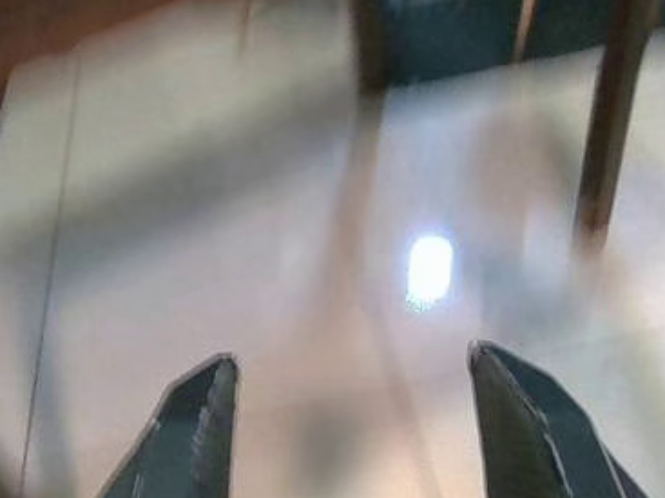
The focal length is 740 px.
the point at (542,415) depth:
9 cm
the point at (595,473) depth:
8 cm
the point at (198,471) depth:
8 cm
